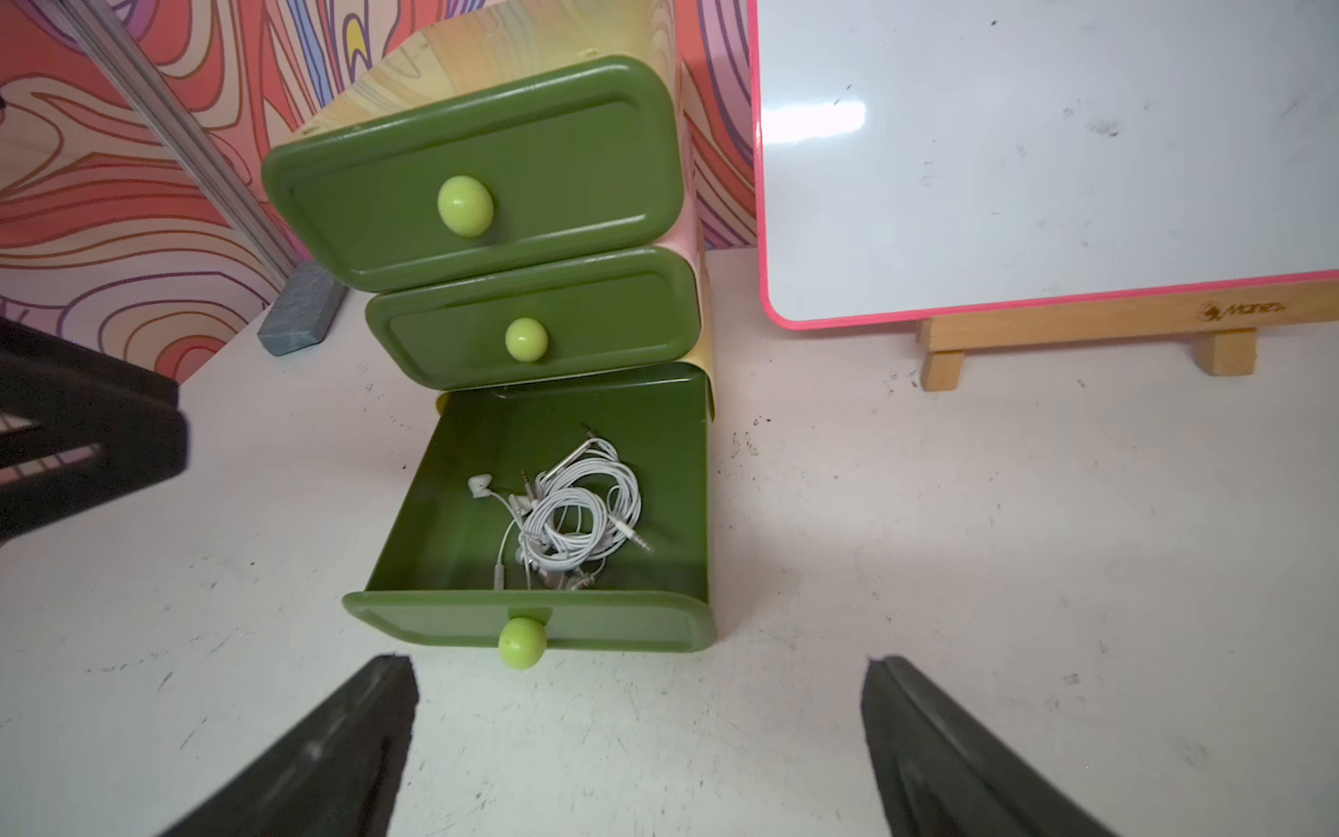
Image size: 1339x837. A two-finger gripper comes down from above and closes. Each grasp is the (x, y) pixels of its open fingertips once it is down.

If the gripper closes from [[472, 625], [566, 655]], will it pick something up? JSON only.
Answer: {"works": false, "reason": "finger_hits_object"}

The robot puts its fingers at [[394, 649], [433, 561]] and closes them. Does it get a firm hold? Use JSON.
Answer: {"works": false, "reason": "off_balance"}

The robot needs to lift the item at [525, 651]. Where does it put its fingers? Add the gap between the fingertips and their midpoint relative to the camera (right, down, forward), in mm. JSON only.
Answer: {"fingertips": [[524, 584], [541, 690]], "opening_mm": 57, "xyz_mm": [-62, 109, 254]}

